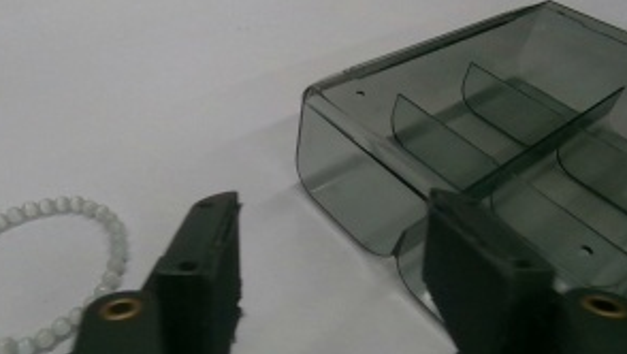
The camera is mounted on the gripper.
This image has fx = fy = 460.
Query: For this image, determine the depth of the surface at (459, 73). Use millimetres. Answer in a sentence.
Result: Seen from the camera, the surface at (459, 73) lies at a depth of 259 millimetres.
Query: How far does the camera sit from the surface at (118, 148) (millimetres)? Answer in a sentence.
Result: Measured from the camera, the surface at (118, 148) is 209 millimetres away.
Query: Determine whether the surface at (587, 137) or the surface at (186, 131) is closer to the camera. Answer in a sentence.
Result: From the camera's viewpoint, the closer of the surface at (587, 137) and the surface at (186, 131) is the surface at (186, 131).
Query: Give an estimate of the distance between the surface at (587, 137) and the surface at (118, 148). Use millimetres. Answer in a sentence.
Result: The straight-line distance between the surface at (587, 137) and the surface at (118, 148) is 248 millimetres.
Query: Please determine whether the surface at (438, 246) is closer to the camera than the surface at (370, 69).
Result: yes
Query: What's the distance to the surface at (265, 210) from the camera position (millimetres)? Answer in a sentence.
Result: Looking through the camera, the surface at (265, 210) is about 195 millimetres away.
